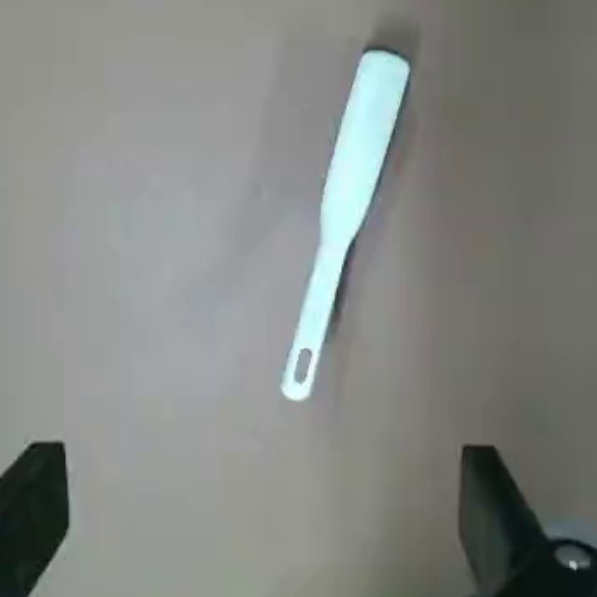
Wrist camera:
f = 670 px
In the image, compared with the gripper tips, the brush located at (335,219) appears higher.
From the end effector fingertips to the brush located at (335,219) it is 378 millimeters.
